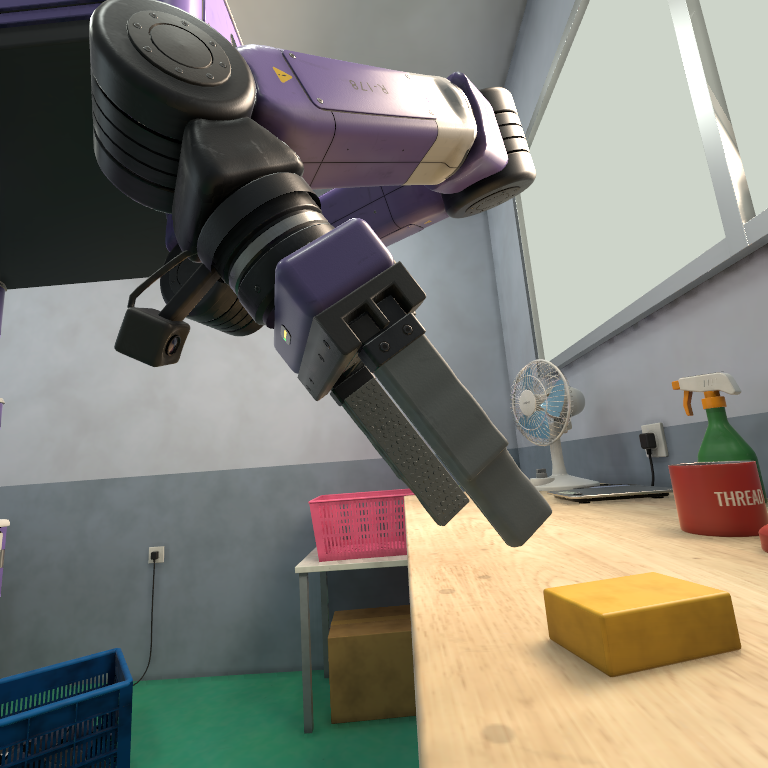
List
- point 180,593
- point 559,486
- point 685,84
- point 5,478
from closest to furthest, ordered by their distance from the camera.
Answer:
point 685,84 → point 559,486 → point 180,593 → point 5,478

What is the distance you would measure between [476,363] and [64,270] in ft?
6.577

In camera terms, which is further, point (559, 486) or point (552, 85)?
point (552, 85)

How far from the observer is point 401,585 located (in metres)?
2.254

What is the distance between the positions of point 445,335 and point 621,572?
7.165 ft

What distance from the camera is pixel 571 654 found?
0.743ft

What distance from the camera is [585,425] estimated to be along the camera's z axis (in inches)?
58.53

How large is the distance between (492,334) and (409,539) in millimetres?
2040

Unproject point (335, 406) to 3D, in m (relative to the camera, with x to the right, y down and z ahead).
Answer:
(-0.279, 0.130, 2.449)

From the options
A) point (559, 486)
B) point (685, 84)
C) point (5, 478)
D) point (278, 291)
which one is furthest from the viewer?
point (5, 478)

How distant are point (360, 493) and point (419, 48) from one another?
6.920 ft

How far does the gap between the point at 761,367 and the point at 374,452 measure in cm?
183.6

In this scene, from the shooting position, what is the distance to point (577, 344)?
1433mm

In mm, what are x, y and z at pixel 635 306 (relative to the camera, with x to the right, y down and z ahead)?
(637, -196, 1078)

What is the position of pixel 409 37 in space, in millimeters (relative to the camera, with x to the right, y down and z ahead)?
(109, -1488, 1825)

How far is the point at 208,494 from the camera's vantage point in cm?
238.5

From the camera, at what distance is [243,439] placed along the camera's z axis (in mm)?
2436

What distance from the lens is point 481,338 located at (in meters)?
2.489

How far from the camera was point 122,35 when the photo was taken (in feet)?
0.609

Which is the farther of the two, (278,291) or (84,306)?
(84,306)

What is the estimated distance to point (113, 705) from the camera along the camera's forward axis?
4.935 ft

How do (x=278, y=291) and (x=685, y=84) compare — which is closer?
(x=278, y=291)

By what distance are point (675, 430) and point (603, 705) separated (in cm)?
101.7
